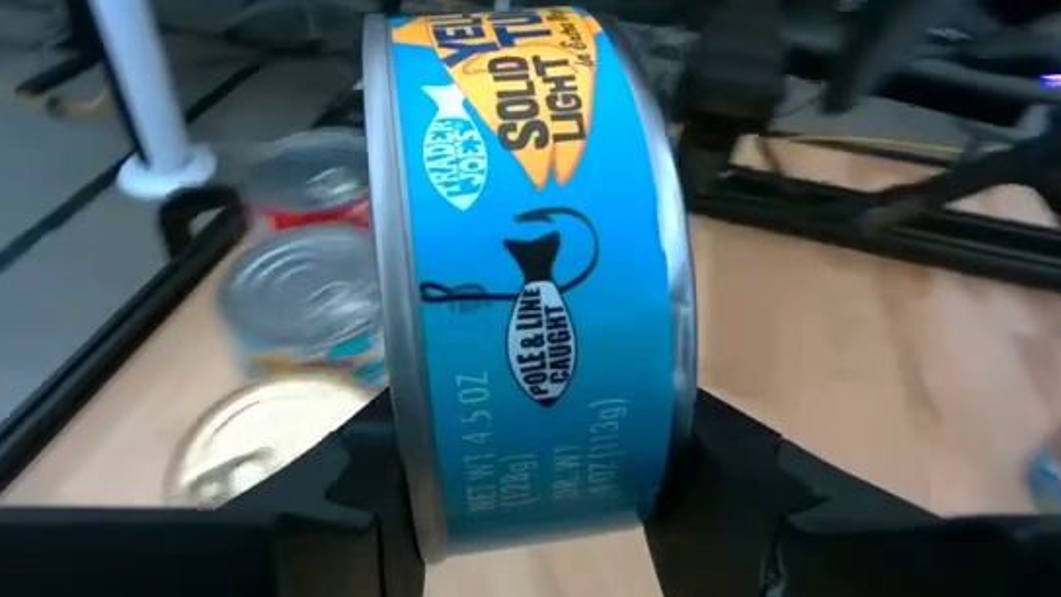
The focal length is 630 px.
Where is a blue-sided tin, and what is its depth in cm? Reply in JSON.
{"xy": [537, 278], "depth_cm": 7.0}
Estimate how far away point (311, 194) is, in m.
0.351
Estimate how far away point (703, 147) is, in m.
0.552
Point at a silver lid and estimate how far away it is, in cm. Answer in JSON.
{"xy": [307, 172], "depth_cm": 36.6}
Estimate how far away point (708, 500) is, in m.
0.074
